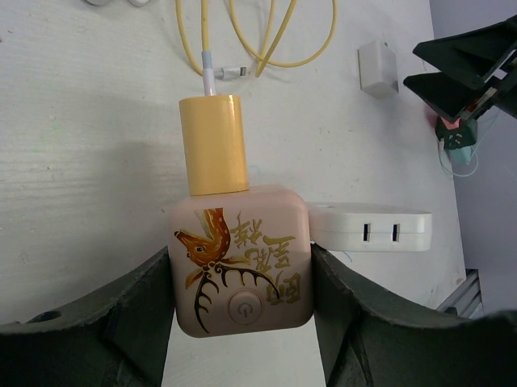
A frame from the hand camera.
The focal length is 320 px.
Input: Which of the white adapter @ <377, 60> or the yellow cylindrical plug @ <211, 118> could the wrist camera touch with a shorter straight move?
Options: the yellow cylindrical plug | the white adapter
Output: the yellow cylindrical plug
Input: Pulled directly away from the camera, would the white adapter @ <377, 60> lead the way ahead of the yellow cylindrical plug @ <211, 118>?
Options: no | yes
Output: yes
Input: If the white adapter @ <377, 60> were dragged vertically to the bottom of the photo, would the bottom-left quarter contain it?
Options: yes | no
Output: no
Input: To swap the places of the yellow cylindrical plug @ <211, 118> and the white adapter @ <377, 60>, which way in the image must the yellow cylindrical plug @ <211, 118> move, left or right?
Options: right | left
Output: right
